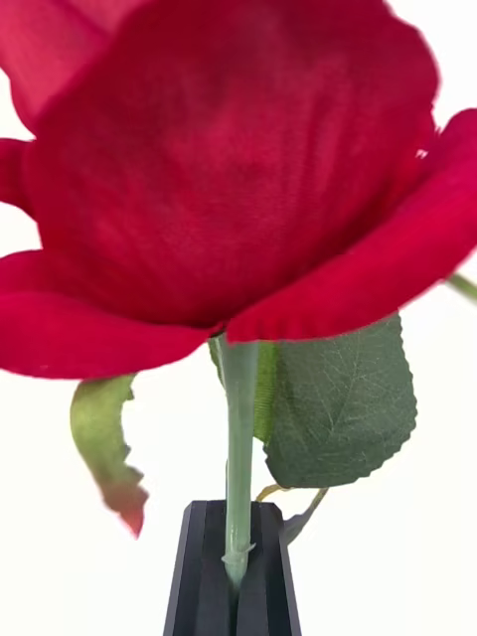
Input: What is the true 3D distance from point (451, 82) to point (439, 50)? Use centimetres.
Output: My estimate is 2.8 centimeters.
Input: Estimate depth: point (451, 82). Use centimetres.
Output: The depth is 24.7 centimeters.
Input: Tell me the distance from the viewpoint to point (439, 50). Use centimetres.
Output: 25.5 centimeters, roughly.
